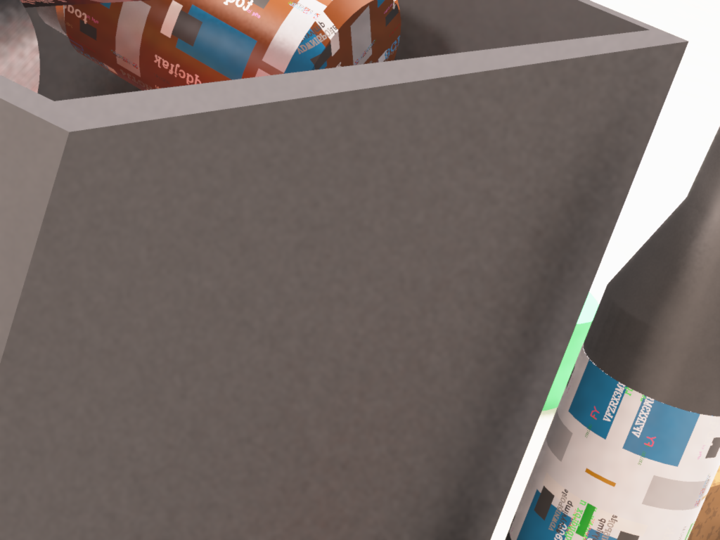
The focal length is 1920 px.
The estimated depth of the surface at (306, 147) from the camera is 0.434 m.
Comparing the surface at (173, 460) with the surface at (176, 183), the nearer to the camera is the surface at (176, 183).
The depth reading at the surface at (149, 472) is 0.435 m.
